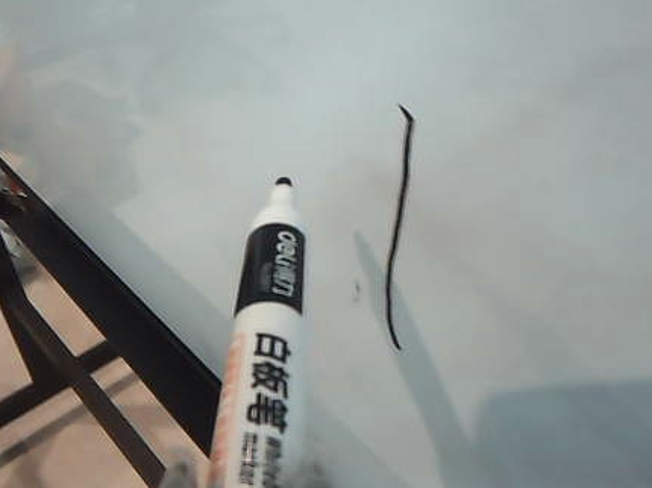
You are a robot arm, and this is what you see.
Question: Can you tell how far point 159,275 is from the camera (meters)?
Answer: approx. 0.471 m

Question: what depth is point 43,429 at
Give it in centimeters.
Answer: approx. 137.7 cm

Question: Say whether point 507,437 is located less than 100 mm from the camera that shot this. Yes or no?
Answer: no

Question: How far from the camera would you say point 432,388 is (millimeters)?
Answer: approx. 264 mm

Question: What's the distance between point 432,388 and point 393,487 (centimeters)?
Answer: approx. 8.8 cm

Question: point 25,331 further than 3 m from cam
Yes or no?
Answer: no

